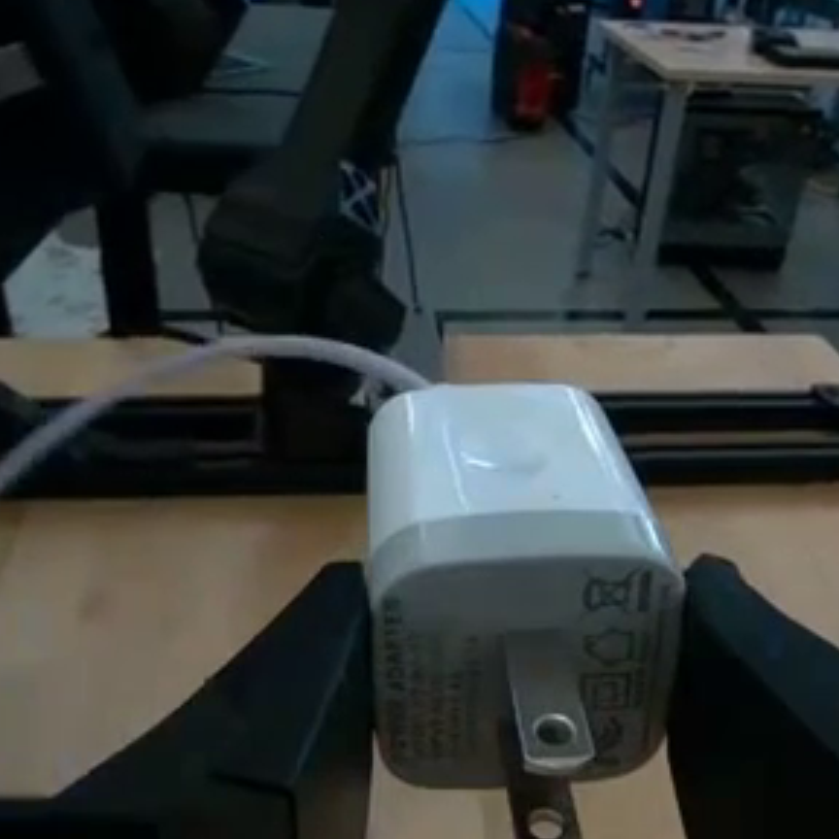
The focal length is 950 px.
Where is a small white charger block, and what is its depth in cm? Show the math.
Position in the image: (517, 569)
Opposite edges: (368, 587), (683, 587)
Apparent span = 683 − 368 = 315 px
Physical span ≈ 3.1 cm
Distance from the camera = focal length × physical span ÷ apparent span = 950 × 3.1 ÷ 315 = 9.3 cm
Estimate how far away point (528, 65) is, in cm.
417.8
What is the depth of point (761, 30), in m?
2.578
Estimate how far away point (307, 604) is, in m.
0.090
